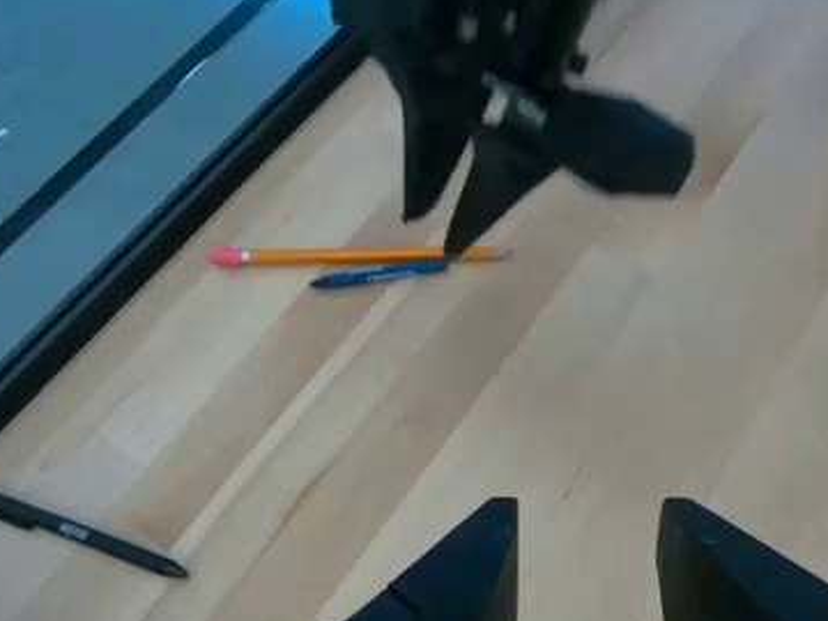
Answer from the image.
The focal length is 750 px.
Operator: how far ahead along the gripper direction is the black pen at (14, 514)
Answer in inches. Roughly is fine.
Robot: roughly 11 inches
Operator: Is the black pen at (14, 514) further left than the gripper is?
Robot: yes
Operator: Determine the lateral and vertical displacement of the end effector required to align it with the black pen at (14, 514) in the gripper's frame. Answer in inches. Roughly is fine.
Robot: 12 inches to the left, 6 inches down
